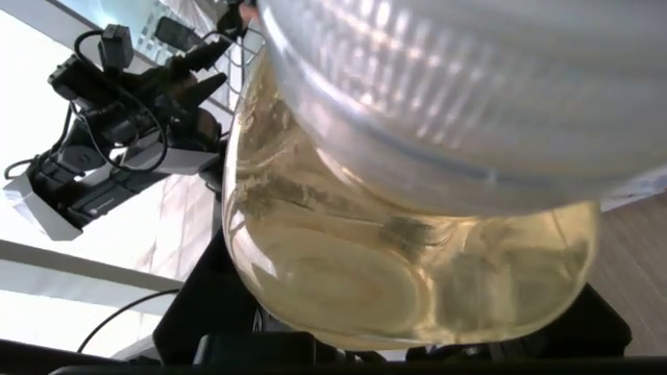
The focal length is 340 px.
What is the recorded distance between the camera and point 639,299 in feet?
1.068

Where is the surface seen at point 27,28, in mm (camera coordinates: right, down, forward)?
(-1726, -892, 1912)

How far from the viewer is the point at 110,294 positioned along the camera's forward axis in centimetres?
138.2

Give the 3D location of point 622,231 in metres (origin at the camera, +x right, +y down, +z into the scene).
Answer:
(0.304, 0.048, 0.356)

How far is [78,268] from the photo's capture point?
1296 mm

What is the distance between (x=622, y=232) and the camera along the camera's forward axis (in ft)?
1.166

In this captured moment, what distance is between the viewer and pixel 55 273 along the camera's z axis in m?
1.250

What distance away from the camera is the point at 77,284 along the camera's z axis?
130.4 centimetres

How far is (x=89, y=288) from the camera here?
1331 mm

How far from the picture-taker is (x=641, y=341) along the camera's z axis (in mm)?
311

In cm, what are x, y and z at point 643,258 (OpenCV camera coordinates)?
(30.8, 7.2, 33.6)

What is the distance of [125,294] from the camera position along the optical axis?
1.408 metres
